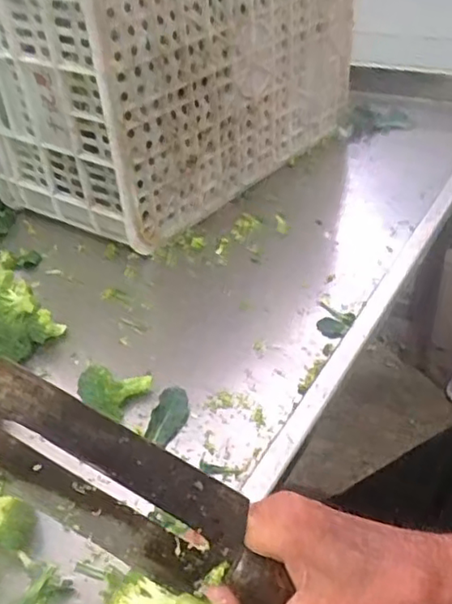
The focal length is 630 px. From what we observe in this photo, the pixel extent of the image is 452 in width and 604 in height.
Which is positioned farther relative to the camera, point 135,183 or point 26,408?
point 135,183

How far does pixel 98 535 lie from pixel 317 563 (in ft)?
0.340

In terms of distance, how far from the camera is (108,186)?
751 mm

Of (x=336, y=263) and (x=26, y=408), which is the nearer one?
(x=26, y=408)

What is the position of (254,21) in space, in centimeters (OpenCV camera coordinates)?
(3.4, -32.7, 78.9)

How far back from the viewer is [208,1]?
0.717 meters

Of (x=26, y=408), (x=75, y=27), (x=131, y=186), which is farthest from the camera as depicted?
(x=131, y=186)

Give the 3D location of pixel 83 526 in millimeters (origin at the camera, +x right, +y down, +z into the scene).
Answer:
(-67, 104, 285)

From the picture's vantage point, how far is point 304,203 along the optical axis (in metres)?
0.880

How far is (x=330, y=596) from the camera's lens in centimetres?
27.7

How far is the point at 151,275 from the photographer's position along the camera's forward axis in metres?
0.762

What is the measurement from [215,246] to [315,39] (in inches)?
12.65

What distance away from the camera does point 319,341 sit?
0.639 meters

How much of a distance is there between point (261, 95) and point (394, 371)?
1.674 feet

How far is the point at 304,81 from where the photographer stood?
36.24 inches

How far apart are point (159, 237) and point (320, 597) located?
0.575 m

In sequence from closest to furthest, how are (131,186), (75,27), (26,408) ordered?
(26,408)
(75,27)
(131,186)

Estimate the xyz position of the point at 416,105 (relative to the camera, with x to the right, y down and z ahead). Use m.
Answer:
(0.322, -0.327, 1.111)

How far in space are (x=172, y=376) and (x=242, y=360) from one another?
71 mm

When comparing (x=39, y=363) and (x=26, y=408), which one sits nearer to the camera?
(x=26, y=408)

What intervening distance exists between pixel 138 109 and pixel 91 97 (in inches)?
1.89

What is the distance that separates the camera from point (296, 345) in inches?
25.15

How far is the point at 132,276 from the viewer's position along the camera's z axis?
2.501 feet
